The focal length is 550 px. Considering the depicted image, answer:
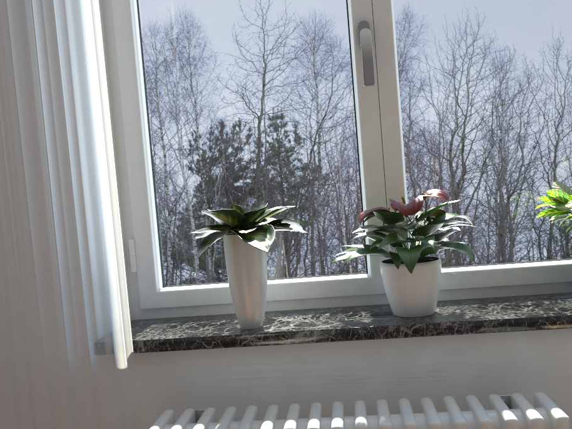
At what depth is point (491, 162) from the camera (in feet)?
5.01

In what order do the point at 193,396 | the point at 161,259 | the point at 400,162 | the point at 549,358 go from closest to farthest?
the point at 549,358, the point at 193,396, the point at 400,162, the point at 161,259

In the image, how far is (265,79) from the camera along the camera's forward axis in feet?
5.20

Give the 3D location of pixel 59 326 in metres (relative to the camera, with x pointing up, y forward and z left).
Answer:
(-0.27, 1.33, 0.54)

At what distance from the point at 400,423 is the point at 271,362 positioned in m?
0.35

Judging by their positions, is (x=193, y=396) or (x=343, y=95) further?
(x=343, y=95)

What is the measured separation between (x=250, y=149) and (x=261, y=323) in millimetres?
508

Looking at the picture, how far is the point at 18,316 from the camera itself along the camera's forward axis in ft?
4.40

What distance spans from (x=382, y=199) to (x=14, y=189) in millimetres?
925

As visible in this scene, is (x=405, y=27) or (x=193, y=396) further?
(x=405, y=27)

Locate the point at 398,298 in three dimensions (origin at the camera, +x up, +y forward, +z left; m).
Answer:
(-0.21, 1.35, -0.28)

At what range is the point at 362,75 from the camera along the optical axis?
4.98ft

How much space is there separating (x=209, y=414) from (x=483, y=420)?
59cm

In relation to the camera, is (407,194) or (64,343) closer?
(64,343)

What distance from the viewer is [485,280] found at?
1499mm

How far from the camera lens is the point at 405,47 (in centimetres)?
154

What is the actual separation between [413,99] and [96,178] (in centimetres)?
87

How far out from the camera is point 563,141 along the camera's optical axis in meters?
1.51

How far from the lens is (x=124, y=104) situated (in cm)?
159

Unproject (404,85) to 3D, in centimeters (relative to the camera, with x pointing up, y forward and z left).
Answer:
(36, 155, -33)

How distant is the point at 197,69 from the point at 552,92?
99 centimetres

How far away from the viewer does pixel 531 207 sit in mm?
1520

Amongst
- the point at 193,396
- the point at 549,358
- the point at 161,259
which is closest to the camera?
the point at 549,358
